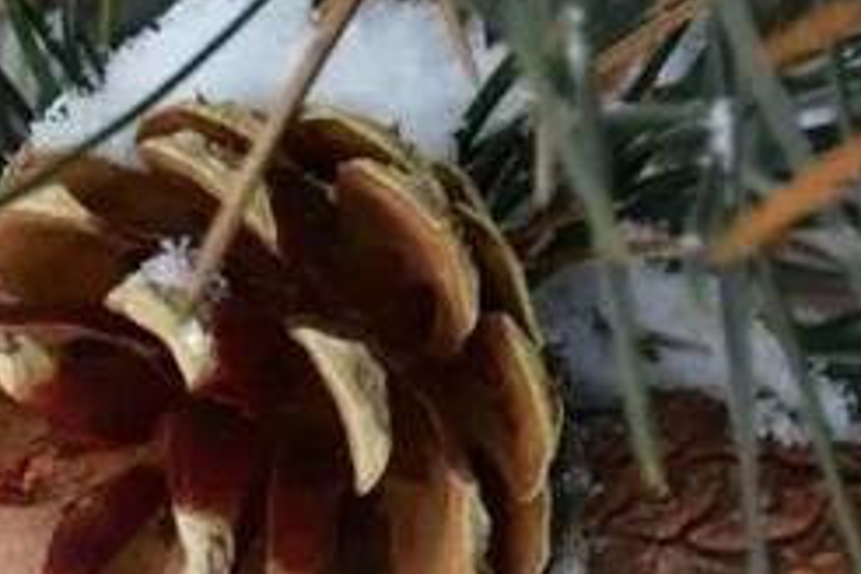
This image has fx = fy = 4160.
distance from the pine cone at <239, 425> to the spot at <173, 505>: 1.0 cm.
the snow patch at <264, 61> camera distance: 35.5 cm.
the pine cone at <239, 425> depth from viewpoint: 34.0 cm.
the spot at <446, 418> z distance from camera: 34.1 cm.
Distance (the snow patch at <264, 61>, the spot at <446, 418>): 3.7 cm.
the spot at <715, 533> range from camera: 33.6 cm.
